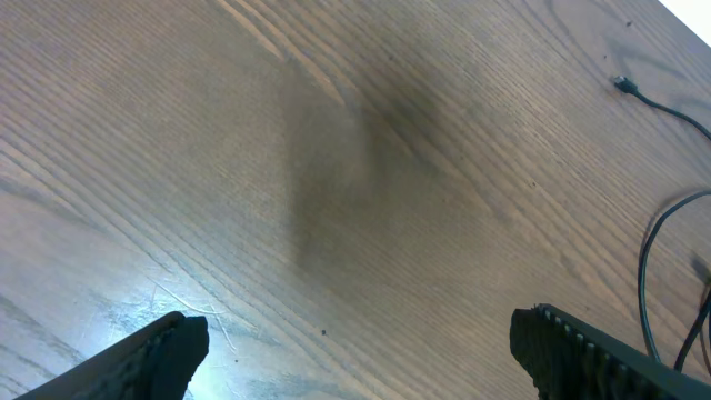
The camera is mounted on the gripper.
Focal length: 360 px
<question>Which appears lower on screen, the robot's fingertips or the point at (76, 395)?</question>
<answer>In the camera image, the point at (76, 395) appears lower than the robot's fingertips.</answer>
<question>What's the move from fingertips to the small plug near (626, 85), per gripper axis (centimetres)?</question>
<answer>Estimate: 28.4 centimetres to the right, 1.6 centimetres up and 32.5 centimetres forward.</answer>
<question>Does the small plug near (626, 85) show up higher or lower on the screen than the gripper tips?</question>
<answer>In the picture, the small plug near (626, 85) appears higher than the gripper tips.</answer>
